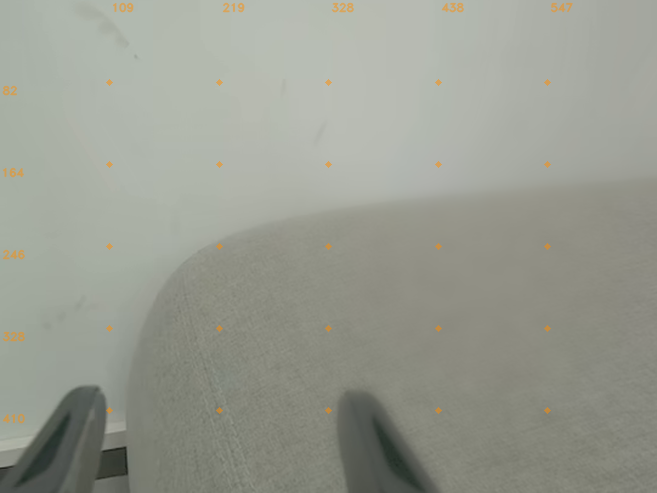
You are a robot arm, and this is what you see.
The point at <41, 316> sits 483 mm from the camera.
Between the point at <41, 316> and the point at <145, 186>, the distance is 147 mm.
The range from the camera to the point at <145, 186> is 472 mm.
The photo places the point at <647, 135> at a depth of 627 mm.
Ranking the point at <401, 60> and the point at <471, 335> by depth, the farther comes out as the point at <401, 60>.
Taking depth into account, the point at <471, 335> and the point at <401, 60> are 318 mm apart.
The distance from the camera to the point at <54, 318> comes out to 489 mm.
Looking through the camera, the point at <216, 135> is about 478 mm away.
